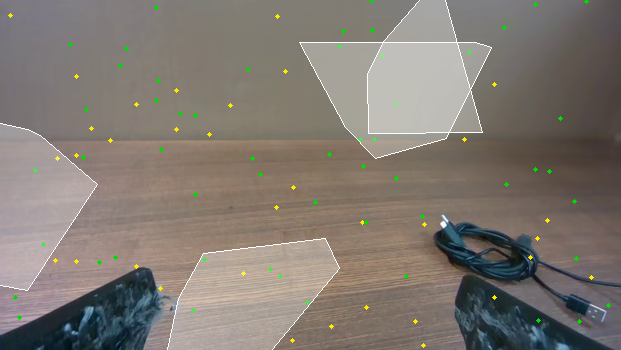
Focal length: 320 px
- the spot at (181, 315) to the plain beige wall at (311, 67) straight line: 18.4in
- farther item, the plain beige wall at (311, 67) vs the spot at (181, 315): The plain beige wall at (311, 67)
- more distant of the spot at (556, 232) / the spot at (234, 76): The spot at (234, 76)
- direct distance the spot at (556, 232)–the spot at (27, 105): 33.3in
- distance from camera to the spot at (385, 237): 15.7in
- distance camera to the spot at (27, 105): 20.4in
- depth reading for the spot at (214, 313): 11.1in
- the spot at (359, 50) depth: 23.4in
